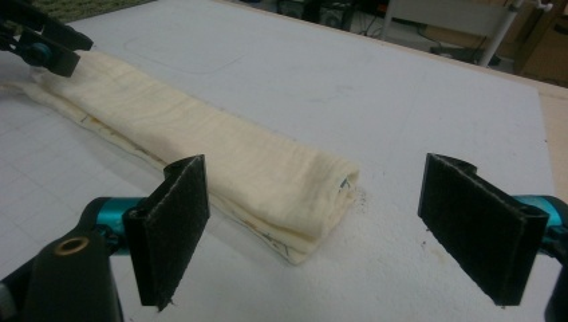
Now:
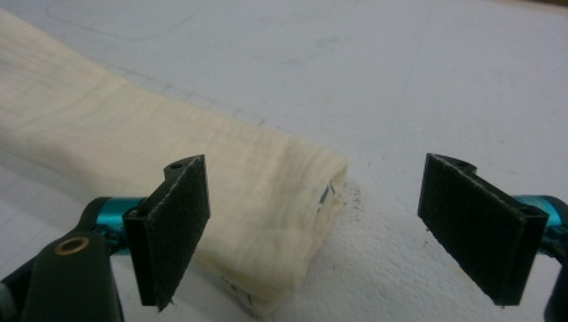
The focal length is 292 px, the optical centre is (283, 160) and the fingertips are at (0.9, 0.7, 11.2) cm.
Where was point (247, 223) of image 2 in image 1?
[287, 200]
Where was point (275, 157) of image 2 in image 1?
[308, 162]
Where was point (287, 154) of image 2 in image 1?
[317, 160]
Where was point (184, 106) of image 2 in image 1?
[242, 121]
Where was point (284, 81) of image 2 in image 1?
[310, 113]
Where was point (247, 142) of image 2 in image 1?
[287, 150]
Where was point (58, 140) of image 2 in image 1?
[160, 131]
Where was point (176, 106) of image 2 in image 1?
[236, 121]
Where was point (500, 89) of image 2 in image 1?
[475, 133]
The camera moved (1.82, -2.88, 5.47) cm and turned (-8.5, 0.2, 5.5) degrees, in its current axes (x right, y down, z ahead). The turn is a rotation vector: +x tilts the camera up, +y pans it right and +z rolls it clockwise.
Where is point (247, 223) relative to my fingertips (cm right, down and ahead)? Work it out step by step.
Same point in image 1: (287, 200)
Lens distortion: small
With the camera's turn undone = (287, 200) rotated by (8.5, -0.2, -5.5) degrees = (288, 156)
Parallax in y = 156 − 223 = -67 px
Pixels from centre = 156 − 160 = -4 px
Depth = (focal length × move down − pixels from centre × move ahead) / parallax = (292 × (-2.88) − (-4) × 5.47) / (-67) = (-840.96 − (-21.88)) / (-67) = -819.08 / (-67) = 12.2 cm
Right of the camera = (x − centre x) × depth / focal length = (247 − 283) × 12.2 / 292 = -1.5 cm
Down from the camera = (y − centre y) × depth / focal length = (223 − 160) × 12.2 / 292 = 2.6 cm
From the fingertips = (right, down, depth) − fingertips = (-1.5, 2.6, 12.2) − (0.9, 0.7, 11.2) = (-2.4, 1.9, 1.0) cm
Between the fingers? no
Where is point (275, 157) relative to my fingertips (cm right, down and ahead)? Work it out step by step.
Same point in image 1: (308, 162)
Lens distortion: small
With the camera's turn undone = (308, 162) rotated by (8.5, -0.2, -5.5) degrees = (305, 116)
Parallax in y = 116 − 157 = -41 px
Pixels from centre = 116 − 160 = -44 px
Depth = (focal length × move down − pixels from centre × move ahead) / parallax = (292 × (-2.88) − (-44) × 5.47) / (-41) = (-840.96 − (-240.68)) / (-41) = -600.28 / (-41) = 14.6 cm
Right of the camera = (x − centre x) × depth / focal length = (275 − 283) × 14.6 / 292 = -0.4 cm
Down from the camera = (y − centre y) × depth / focal length = (157 − 160) × 14.6 / 292 = -0.1 cm
From the fingertips = (right, down, depth) − fingertips = (-0.4, -0.1, 14.6) − (0.9, 0.7, 11.2) = (-1.3, -0.8, 3.4) cm
Between the fingers? no
